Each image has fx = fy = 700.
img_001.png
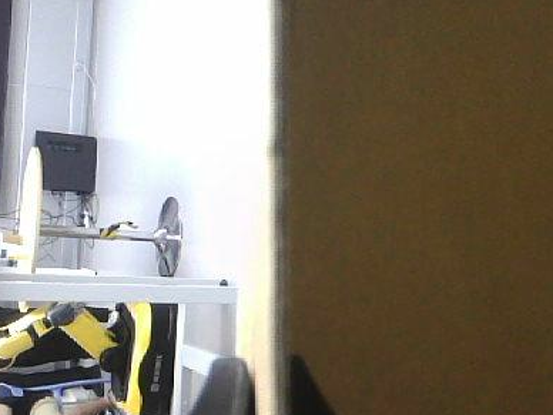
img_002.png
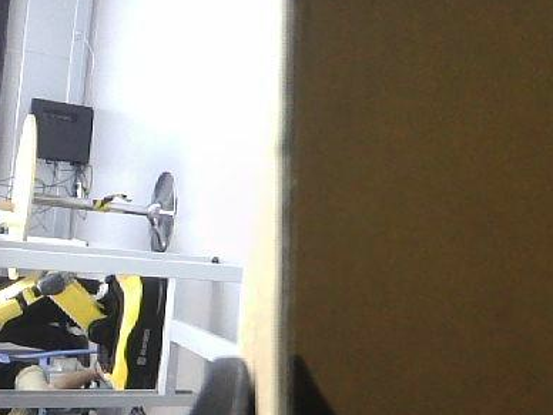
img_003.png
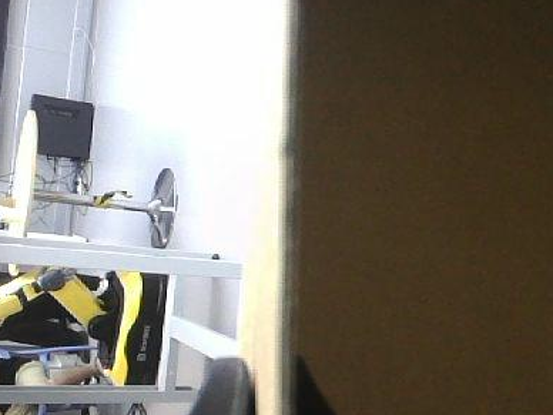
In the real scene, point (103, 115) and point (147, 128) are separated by 1.0 meters, point to point.
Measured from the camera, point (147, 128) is 4.1 meters away.
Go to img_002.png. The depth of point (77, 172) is 5.2 meters.
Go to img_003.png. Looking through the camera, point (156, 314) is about 3.5 meters away.
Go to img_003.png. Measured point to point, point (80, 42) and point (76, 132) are 0.7 meters apart.
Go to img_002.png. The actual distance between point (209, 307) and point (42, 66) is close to 2.9 meters.
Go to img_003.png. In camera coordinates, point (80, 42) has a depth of 5.3 meters.
